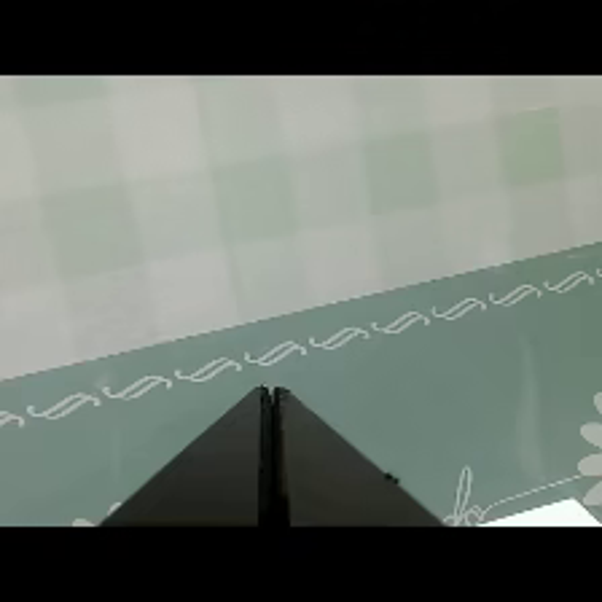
1. Okay, the spot at [141, 337] versus the spot at [563, 329]: which one's closer to the camera?
the spot at [141, 337]
2. Judging by depth only, is the spot at [92, 299] nearer to the viewer than the spot at [471, 431]?
yes
3. Depth of the spot at [240, 149] from the viewer (mm)?
roughly 306 mm
4. Compute the depth of the spot at [95, 313] in camera coordinates. Report lengths in mm.
roughly 297 mm
